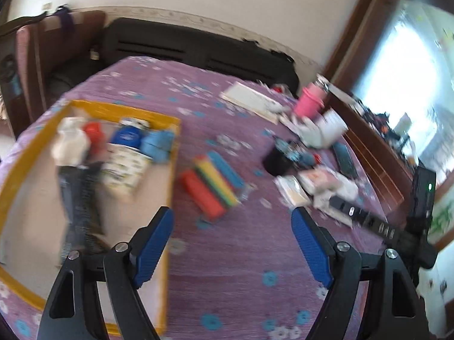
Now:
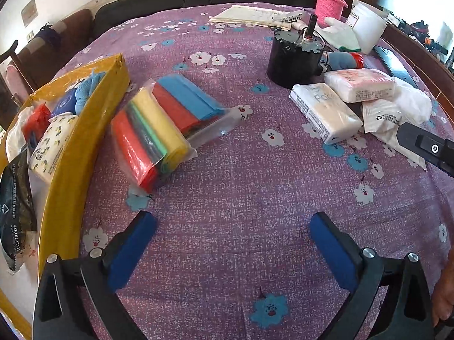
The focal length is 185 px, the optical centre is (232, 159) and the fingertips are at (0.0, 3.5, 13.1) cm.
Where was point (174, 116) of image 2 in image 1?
[225, 184]
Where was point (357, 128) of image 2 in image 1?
[308, 204]
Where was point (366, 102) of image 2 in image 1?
[317, 191]
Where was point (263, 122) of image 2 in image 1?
[261, 194]
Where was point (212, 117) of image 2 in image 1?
[240, 188]
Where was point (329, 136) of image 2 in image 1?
[293, 207]
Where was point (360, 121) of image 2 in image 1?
[311, 202]
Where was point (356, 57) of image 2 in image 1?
[317, 158]
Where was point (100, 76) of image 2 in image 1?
[173, 137]
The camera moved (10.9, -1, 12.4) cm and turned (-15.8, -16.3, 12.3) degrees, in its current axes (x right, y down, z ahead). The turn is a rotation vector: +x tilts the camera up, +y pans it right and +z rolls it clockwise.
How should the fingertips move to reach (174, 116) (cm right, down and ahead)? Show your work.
Match in image 1: (225, 184)
Lens distortion: small
With the camera's turn undone = (225, 184) rotated by (15.8, 16.3, -12.3) degrees = (279, 128)
Shift in x = 279 − 174 = 105 px
Pixels from centre = 279 − 232 = 47 px
Depth = (focal length × move right − pixels from centre × move ahead) / shift = (185 × 10.9 − 47 × 12.4) / 105 = (2016.5 − 582.8) / 105 = 1433.7 / 105 = 13.7 cm
Right of the camera ≈ -4.5 cm
Down from the camera ≈ -3.4 cm
Offset = (right, down, depth) − fingertips = (-4.5, -3.4, 13.7) − (0.0, 3.5, 13.1) = (-4.5, -6.9, 0.6) cm
If I closed now, would that point be between the fingertips? no
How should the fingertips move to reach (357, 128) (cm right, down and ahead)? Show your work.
Match in image 1: (308, 204)
Lens distortion: too large to triangulate
Depth ≈ 14.0 cm
Right of the camera ≈ 11.4 cm
Down from the camera ≈ -2.9 cm
Offset = (right, down, depth) − fingertips = (11.4, -2.9, 14.0) − (0.0, 3.5, 13.1) = (11.4, -6.4, 0.9) cm
If I closed now, would that point be between the fingertips? no
